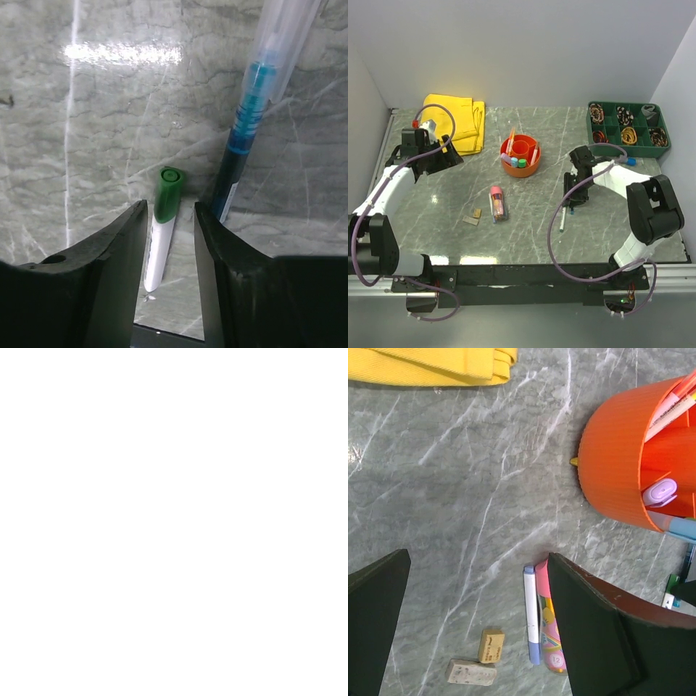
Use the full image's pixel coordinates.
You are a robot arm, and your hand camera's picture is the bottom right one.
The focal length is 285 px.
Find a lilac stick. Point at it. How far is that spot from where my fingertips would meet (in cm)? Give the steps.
Where the fingertips would meet: pixel (477, 557), depth: about 14.9 cm
Lilac stick: pixel (658, 493), depth: about 22.6 cm
Forward = object depth - fingertip depth = 22.6 - 14.9 = 7.7 cm
Right of the fingertips: about 14.2 cm
Down from the fingertips: about -4.2 cm
Distance = sqrt(forward^2 + right^2 + down^2) = sqrt(7.7^2 + 14.2^2 + (-4.2)^2) = 16.7 cm
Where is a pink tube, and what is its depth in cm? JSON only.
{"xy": [551, 641], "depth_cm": 30.8}
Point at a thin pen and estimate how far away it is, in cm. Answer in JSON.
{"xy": [530, 613], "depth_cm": 32.2}
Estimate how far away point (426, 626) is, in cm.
27.7
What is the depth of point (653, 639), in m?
0.055
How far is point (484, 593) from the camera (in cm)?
30.0
